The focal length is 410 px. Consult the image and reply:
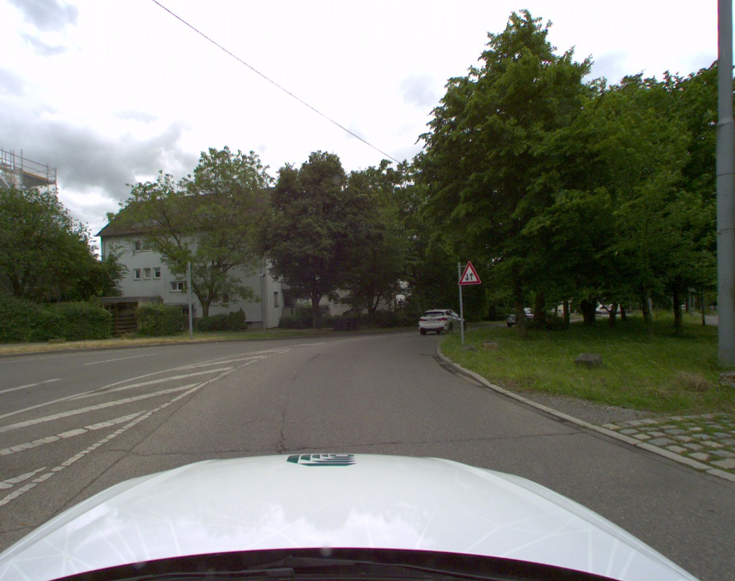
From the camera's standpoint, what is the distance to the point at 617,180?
12140mm

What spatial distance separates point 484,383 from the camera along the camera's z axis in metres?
8.13

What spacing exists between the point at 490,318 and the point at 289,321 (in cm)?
2501

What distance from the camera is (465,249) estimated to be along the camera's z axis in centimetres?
1846

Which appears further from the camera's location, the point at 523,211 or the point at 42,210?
the point at 42,210

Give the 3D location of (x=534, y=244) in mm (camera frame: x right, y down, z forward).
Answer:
(5031, -1415, 13587)

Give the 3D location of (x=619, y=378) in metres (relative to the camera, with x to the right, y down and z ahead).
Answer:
(4.06, 1.44, 7.35)

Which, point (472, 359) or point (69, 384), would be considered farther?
point (472, 359)

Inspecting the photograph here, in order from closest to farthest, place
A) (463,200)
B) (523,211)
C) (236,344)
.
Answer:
(523,211)
(463,200)
(236,344)

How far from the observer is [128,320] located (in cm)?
2619

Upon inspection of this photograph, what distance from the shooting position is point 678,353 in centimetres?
1001

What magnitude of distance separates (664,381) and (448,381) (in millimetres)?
3294

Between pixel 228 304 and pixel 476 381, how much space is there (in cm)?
3287

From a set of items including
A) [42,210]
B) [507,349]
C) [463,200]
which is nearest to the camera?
[507,349]

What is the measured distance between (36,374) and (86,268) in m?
19.3

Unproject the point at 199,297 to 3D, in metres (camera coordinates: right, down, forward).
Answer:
(-13.84, 0.54, 32.18)

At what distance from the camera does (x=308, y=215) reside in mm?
23216

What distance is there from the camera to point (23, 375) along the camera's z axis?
26.0 feet

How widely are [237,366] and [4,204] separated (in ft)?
62.3

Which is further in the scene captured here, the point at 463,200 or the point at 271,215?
the point at 271,215

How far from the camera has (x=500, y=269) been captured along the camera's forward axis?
548 inches

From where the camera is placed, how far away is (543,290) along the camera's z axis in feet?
47.7

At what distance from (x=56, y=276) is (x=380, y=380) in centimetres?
2248
